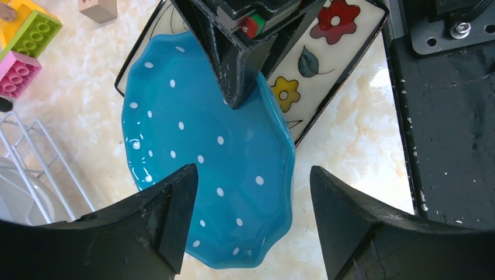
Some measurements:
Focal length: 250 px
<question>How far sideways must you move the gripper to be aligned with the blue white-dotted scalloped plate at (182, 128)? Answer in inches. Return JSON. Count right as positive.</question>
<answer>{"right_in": -2.5}</answer>
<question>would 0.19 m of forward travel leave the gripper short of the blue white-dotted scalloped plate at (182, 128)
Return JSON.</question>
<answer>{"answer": false}</answer>
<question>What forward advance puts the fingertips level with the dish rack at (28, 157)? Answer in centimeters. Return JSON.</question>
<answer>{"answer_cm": 12.7}</answer>
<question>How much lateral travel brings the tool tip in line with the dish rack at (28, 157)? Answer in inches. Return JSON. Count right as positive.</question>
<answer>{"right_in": -12.5}</answer>
